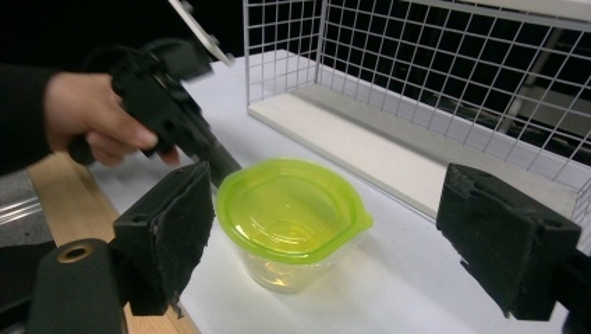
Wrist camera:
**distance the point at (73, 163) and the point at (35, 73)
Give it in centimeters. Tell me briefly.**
Between the point at (73, 163) and the point at (35, 73), the distance is 13 centimeters.

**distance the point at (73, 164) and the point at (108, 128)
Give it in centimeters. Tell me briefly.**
Between the point at (73, 164) and the point at (108, 128), the distance is 16 centimeters.

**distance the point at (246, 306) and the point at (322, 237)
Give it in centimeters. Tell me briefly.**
Between the point at (246, 306) and the point at (322, 237), the distance is 8 centimeters.

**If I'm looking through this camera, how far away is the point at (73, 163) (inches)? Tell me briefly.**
Relative to the camera, the point at (73, 163) sits at a depth of 14 inches.

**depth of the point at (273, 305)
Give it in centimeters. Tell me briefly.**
The point at (273, 305) has a depth from the camera of 22 centimeters.

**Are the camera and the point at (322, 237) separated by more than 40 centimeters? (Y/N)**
N

